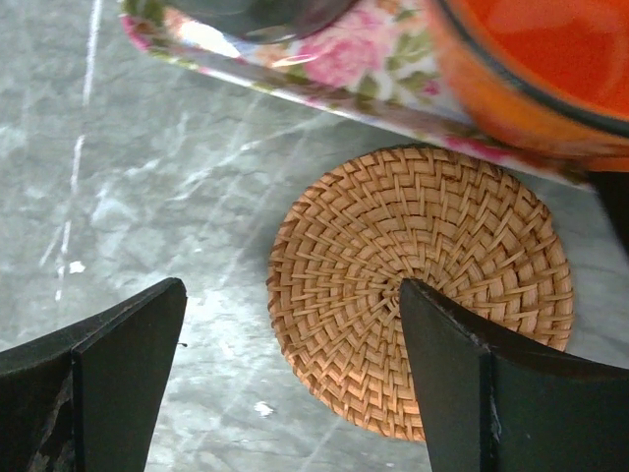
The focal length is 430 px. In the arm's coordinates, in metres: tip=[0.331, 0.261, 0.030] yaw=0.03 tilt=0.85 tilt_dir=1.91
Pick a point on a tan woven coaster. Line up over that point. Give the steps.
Tan woven coaster: at (433, 231)
Where the gripper would land: (307, 279)
Gap right in the image ~ 0.047 m
Gap up in the image ~ 0.019 m
Image right, in the arm's axes = (cos(yaw), sin(yaw)) = (cos(0.03), sin(0.03)) = (1.000, 0.030)
Image up, in the arm's axes = (-sin(yaw), cos(yaw)) = (-0.030, 1.000)
Move = gap right * image right + gap up * image up = 0.047 * (1.000, 0.030) + 0.019 * (-0.030, 1.000) = (0.046, 0.020) m
New position = tip + move = (0.331, 0.261) + (0.046, 0.020) = (0.377, 0.281) m
Distance to move = sqrt(0.046**2 + 0.020**2) = 0.050 m
Lined up before moving (within 0.02 m)? 0.050 >= 0.02, so no
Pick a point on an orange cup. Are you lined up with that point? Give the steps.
Orange cup: at (570, 78)
Where the gripper would land: (307, 279)
Gap right in the image ~ 0.088 m
Gap up in the image ~ 0.068 m
Image right, in the arm's axes = (cos(yaw), sin(yaw)) = (cos(0.03), sin(0.03)) = (1.000, 0.030)
Image up, in the arm's axes = (-sin(yaw), cos(yaw)) = (-0.030, 1.000)
Move = gap right * image right + gap up * image up = 0.088 * (1.000, 0.030) + 0.068 * (-0.030, 1.000) = (0.086, 0.071) m
New position = tip + move = (0.331, 0.261) + (0.086, 0.071) = (0.417, 0.332) m
Distance to move = sqrt(0.086**2 + 0.071**2) = 0.112 m
Lined up (within 0.02 m)? 0.112 >= 0.02, so no
